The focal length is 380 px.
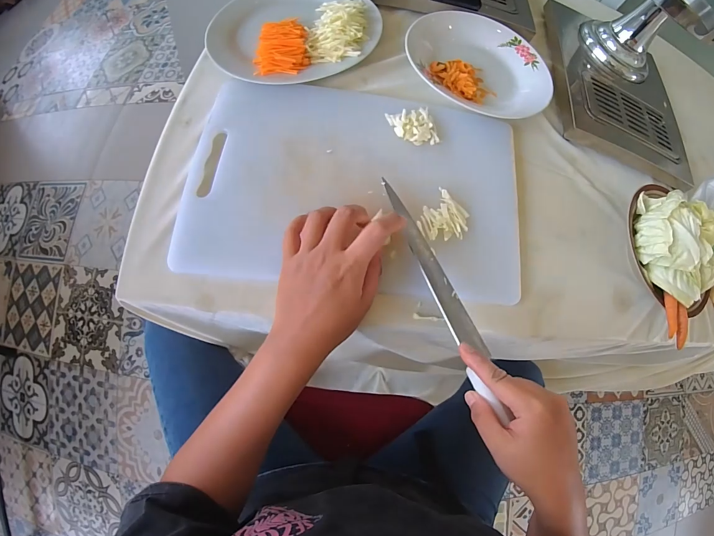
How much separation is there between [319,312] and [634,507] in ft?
4.993

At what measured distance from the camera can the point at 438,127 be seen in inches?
16.02

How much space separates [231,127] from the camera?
376 mm

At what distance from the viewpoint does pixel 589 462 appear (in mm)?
1015

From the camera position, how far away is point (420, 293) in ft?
1.161

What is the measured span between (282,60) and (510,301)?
0.367 meters

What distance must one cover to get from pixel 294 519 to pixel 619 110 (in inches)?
24.77

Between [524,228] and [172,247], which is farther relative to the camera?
[524,228]

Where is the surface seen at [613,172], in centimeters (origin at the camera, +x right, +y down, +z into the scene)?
(35.7, -14.7, 44.7)

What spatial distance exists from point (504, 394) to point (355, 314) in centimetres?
13.7

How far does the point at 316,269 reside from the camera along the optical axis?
310 millimetres

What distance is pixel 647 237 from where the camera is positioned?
344mm

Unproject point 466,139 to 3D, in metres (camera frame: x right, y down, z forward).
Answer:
(0.117, -0.147, 0.404)

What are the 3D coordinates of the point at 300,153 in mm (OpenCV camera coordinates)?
(-61, -116, 376)

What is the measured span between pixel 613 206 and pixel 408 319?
322 mm

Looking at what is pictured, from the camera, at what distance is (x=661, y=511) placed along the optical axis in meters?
0.962

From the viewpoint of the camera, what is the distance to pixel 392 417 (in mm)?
653

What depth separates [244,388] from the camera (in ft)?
1.005

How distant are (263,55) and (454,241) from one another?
0.306 meters
